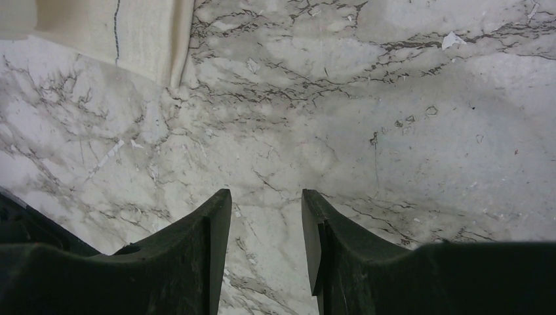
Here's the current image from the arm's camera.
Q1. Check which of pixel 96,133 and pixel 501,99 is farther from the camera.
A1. pixel 96,133

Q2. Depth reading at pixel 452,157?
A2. 16.3 cm

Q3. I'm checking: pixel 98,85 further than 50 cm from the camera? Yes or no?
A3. no

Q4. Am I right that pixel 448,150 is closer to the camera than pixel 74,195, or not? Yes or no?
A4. yes

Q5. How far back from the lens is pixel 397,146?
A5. 17.5 cm

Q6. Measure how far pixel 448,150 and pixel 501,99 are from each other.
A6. 3.6 cm

